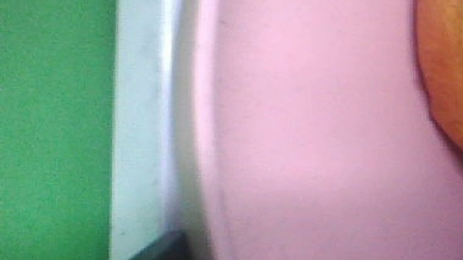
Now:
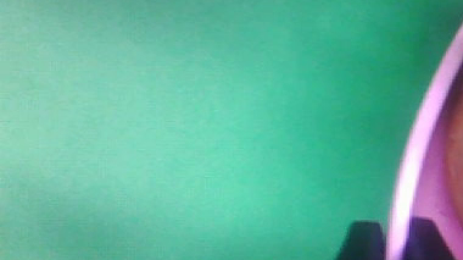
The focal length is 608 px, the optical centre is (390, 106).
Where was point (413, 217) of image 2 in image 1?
moved
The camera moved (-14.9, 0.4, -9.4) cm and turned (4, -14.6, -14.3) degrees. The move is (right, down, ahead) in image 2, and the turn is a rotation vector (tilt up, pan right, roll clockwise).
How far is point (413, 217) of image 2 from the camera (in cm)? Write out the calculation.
Same point in image 1: it moved, so can't triangulate
Depth by eye ≈ 11.7 cm
